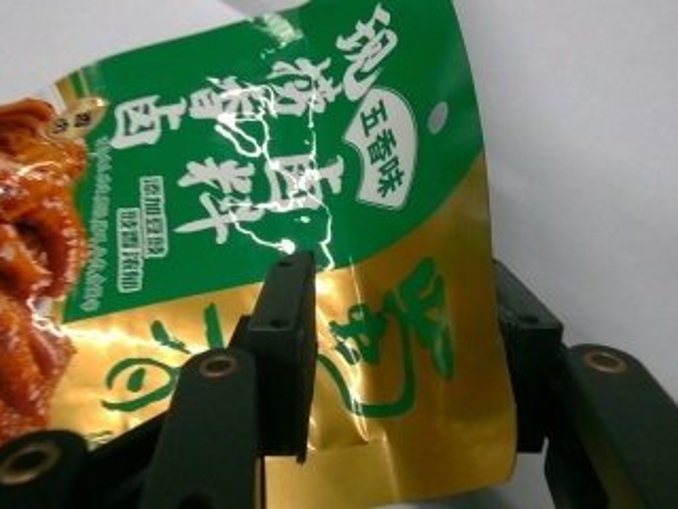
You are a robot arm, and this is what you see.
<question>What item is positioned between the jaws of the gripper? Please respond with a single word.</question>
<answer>Packet</answer>
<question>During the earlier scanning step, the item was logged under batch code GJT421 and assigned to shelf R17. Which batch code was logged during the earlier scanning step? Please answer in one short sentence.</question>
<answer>The batch code logged was GJT421.</answer>
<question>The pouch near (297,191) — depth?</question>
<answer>5.4 inches</answer>
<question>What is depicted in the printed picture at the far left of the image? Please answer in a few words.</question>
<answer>Glossy reddish-brown food</answer>
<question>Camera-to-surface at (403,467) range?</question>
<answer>4.0 inches</answer>
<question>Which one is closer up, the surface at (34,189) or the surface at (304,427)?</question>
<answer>The surface at (304,427)</answer>
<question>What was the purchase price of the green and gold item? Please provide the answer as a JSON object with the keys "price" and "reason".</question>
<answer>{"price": null, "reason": "The purchase price cannot be determined from the photo."}</answer>
